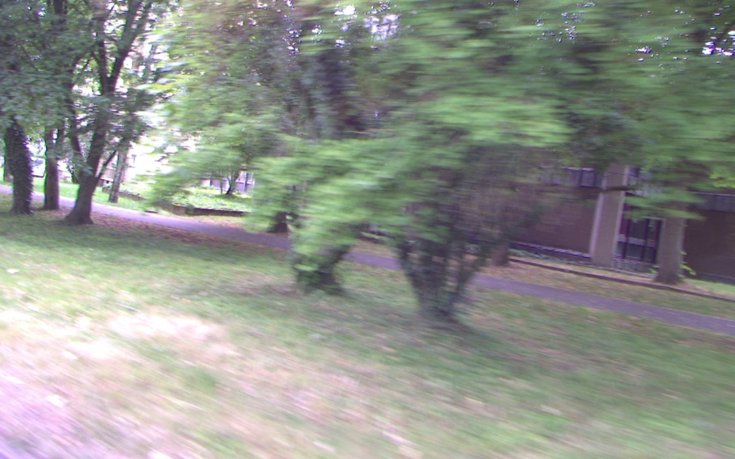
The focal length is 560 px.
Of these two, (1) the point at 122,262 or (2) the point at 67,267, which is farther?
(1) the point at 122,262

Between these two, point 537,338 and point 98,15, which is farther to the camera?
point 537,338

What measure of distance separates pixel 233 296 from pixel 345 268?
2202 millimetres

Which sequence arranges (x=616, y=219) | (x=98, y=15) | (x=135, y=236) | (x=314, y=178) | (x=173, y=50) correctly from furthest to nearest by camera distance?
(x=616, y=219), (x=135, y=236), (x=173, y=50), (x=98, y=15), (x=314, y=178)

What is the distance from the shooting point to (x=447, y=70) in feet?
12.4

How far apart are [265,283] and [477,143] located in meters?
6.07

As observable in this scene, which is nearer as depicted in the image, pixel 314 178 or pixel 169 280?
pixel 314 178

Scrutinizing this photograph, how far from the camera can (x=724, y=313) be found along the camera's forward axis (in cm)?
1295

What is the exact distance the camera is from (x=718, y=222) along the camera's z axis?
22.0m

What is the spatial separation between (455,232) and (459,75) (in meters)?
3.56

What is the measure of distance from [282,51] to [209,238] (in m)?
11.7

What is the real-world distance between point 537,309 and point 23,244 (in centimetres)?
913

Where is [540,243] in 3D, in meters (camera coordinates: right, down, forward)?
(7.07, 0.56, 22.74)

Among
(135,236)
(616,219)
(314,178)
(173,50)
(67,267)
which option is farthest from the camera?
(616,219)

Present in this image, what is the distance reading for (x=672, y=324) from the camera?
32.1 feet

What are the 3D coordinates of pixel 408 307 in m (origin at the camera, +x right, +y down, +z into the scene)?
(0.65, 1.20, 9.02)

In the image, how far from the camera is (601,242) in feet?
66.9

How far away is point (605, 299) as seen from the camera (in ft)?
41.4

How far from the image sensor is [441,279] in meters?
7.29

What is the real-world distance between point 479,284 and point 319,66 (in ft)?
23.2

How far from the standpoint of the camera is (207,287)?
27.0ft

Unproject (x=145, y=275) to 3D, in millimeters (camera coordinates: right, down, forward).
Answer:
(-3215, 648, 8421)

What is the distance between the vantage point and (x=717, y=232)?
2210cm
